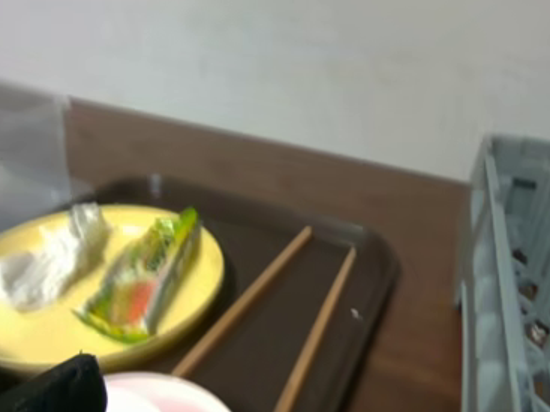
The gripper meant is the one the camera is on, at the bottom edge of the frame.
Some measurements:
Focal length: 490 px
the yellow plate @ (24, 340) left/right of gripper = left
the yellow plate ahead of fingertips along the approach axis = 176 millimeters
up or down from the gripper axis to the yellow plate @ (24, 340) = down
